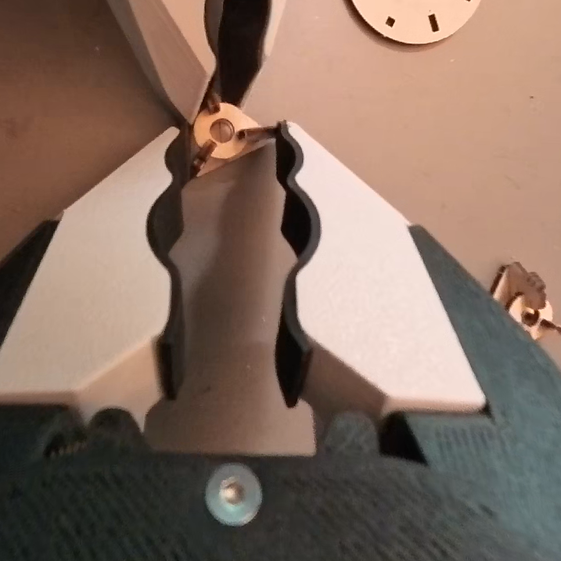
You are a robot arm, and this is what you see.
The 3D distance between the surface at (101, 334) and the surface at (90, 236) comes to 2.3 cm.
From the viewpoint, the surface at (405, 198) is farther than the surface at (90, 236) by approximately 8.5 cm.
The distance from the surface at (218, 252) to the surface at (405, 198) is 7.0 cm.
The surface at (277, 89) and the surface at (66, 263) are 10.0 cm apart.
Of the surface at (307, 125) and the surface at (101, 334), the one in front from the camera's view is the surface at (101, 334).
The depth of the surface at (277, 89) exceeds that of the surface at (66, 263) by 6.8 cm.
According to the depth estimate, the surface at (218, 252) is 16.1 cm from the camera.
